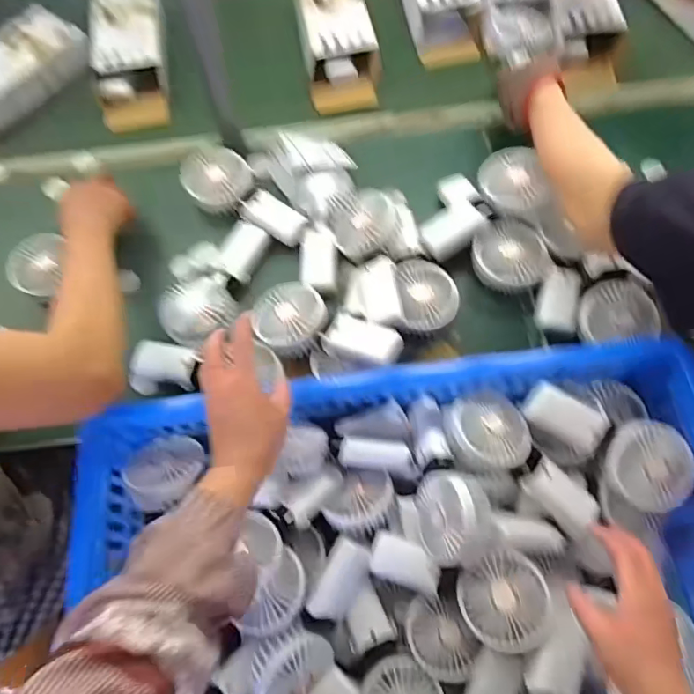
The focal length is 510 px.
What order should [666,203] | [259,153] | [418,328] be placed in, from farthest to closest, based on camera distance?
1. [259,153]
2. [418,328]
3. [666,203]

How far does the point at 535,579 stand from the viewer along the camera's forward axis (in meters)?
0.52

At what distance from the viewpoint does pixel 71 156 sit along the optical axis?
0.74 m

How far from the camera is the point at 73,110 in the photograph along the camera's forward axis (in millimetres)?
806

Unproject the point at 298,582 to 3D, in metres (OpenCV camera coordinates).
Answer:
(-0.051, 0.246, 0.534)

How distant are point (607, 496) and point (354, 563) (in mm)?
296

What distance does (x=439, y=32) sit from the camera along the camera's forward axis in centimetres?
79.6

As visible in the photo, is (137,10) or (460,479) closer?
(460,479)

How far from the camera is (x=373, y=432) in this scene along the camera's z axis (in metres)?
0.60

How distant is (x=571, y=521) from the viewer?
542 millimetres

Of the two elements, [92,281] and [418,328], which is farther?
[418,328]

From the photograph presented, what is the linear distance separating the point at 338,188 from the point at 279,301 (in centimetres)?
18.3

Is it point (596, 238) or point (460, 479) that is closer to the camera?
point (460, 479)

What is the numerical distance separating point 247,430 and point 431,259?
346 mm

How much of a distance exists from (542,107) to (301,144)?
0.31 meters

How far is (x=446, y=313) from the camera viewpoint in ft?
2.04

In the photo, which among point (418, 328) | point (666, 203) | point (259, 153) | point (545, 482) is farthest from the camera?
point (259, 153)

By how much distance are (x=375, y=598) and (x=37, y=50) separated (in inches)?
35.26

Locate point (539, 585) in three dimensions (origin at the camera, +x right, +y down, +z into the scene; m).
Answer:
(0.195, 0.242, 0.518)

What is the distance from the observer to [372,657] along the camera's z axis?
1.817 ft

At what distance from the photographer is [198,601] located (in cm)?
35.8

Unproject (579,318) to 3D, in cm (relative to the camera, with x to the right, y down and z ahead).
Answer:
(27.9, -3.4, 61.3)

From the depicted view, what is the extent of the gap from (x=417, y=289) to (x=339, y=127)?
30.8 cm
